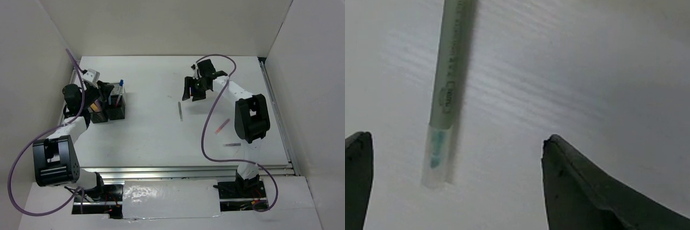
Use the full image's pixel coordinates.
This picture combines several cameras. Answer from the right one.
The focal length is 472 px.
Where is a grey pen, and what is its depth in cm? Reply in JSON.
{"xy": [448, 73], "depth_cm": 22.2}
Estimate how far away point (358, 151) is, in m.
0.130
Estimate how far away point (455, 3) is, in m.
0.208
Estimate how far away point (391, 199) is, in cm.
27.5
